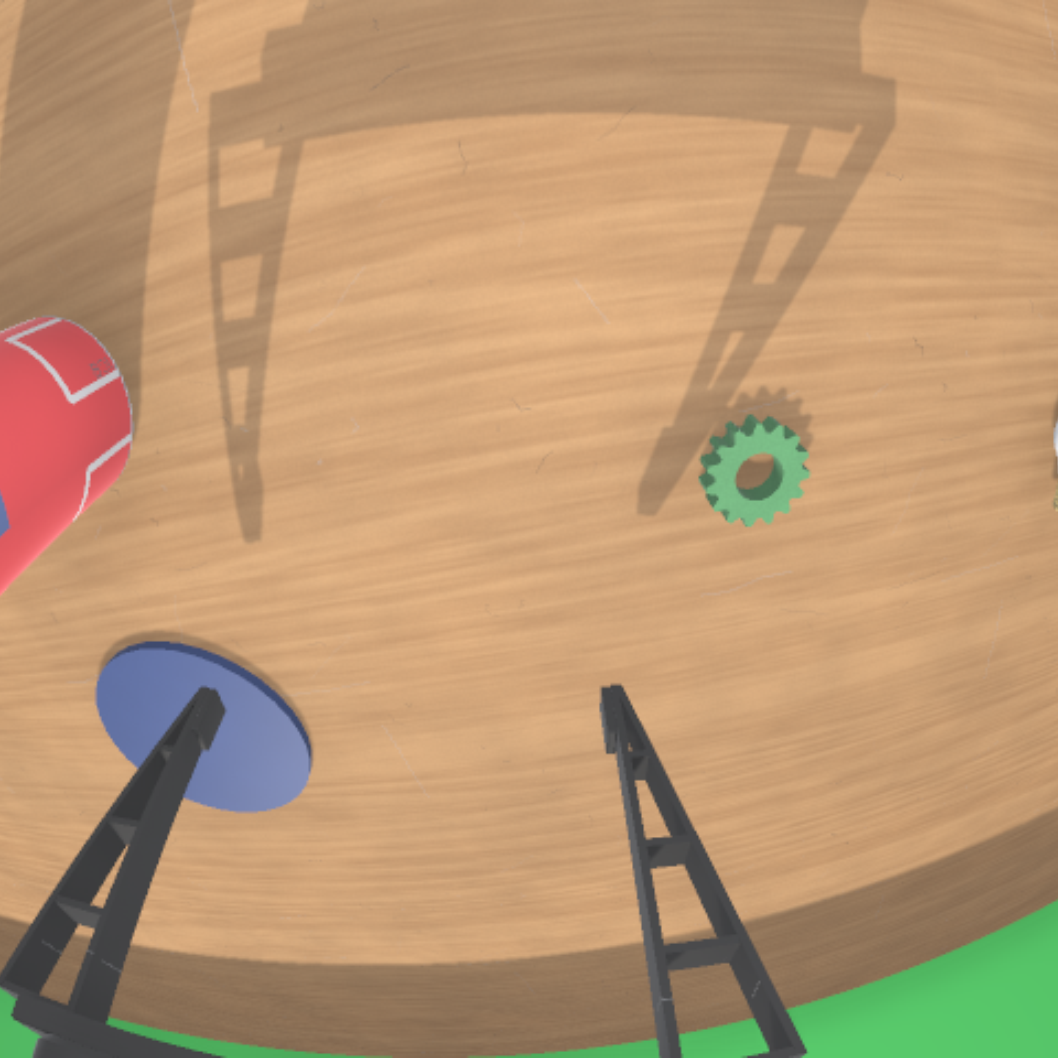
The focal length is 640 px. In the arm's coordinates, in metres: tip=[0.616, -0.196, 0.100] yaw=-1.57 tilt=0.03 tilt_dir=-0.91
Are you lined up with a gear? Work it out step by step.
Gear: pixel (765, 492)
Going straight down, the gripper lands at: (412, 624)
Error right in the image ≈ 0.097 m
Error up in the image ≈ 0.040 m
Image right, in the arm's axes = (cos(yaw), sin(yaw)) = (cos(-1.57), sin(-1.57)) = (0.001, -1.000)
Image up, in the arm's axes = (-sin(yaw), cos(yaw)) = (1.000, 0.001)
Move = error right × image right + error up × image up = 0.097 × (0.001, -1.000) + 0.040 × (1.000, 0.001) = (0.040, -0.097) m
Goal = tip + move = (0.616, -0.196) + (0.040, -0.097) = (0.656, -0.293) m
Distance to move = √(0.040² + (-0.097)²) = 0.105 m
Lined up (within 0.02 m)? 0.105 ≥ 0.02, so no
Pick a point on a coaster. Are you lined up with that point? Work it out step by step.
Coaster: pixel (247, 741)
Going straight down, the gripper lands at: (412, 624)
Error right in the image ≈ -0.066 m
Error up in the image ≈ -0.047 m
Image right, in the arm's axes = (cos(yaw), sin(yaw)) = (cos(-1.57), sin(-1.57)) = (0.001, -1.000)
Image up, in the arm's axes = (-sin(yaw), cos(yaw)) = (1.000, 0.001)
Move = error right × image right + error up × image up = -0.066 × (0.001, -1.000) + (-0.047) × (1.000, 0.001) = (-0.047, 0.066) m
Goal = tip + move = (0.616, -0.196) + (-0.047, 0.066) = (0.569, -0.130) m
Distance to move = √((-0.047)² + 0.066²) = 0.081 m
Lined up (within 0.02 m)? 0.081 ≥ 0.02, so no
